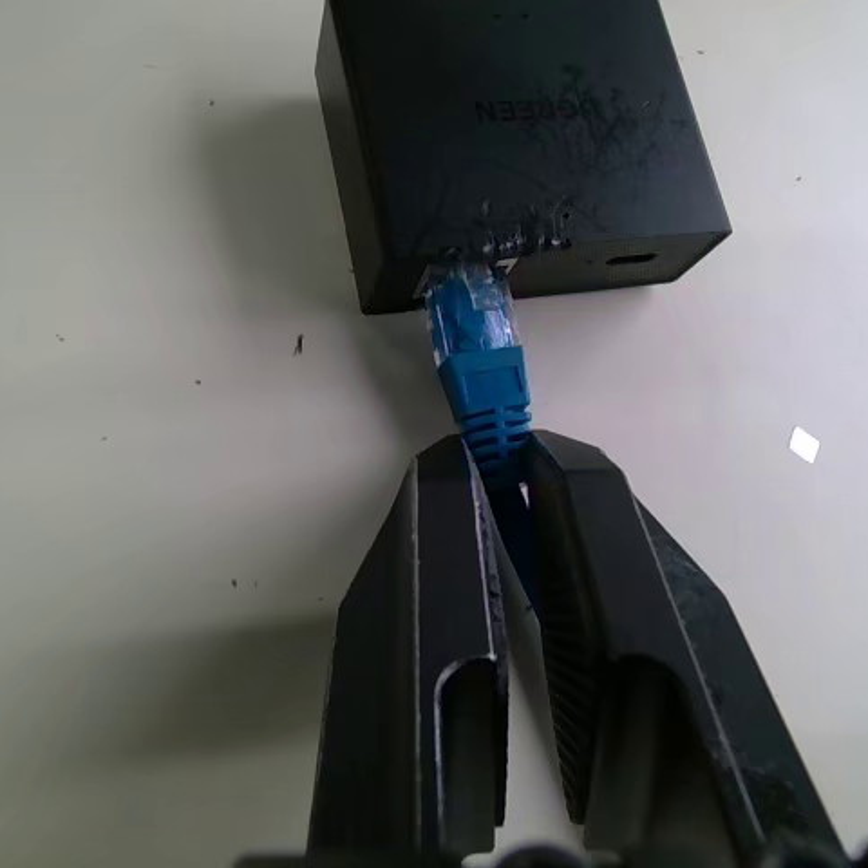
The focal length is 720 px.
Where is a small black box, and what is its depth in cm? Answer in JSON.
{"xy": [523, 131], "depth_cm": 9.8}
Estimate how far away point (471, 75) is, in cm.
9.8
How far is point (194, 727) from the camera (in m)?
0.085
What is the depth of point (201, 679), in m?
0.088
